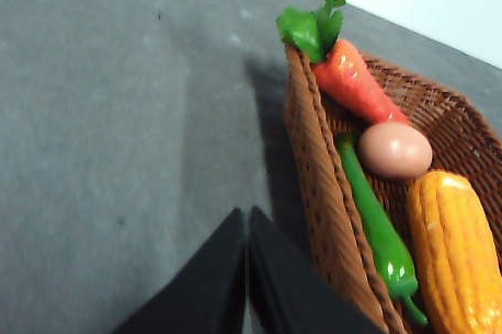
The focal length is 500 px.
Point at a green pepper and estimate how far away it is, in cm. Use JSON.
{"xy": [378, 223], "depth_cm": 28.7}
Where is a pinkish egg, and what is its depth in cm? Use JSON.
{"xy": [395, 150], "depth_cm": 36.7}
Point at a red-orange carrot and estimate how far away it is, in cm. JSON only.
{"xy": [358, 80], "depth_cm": 39.1}
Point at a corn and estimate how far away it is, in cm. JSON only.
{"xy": [455, 261], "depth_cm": 27.6}
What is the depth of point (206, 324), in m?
0.075
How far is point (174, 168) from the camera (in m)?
0.316
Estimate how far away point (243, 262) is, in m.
0.110
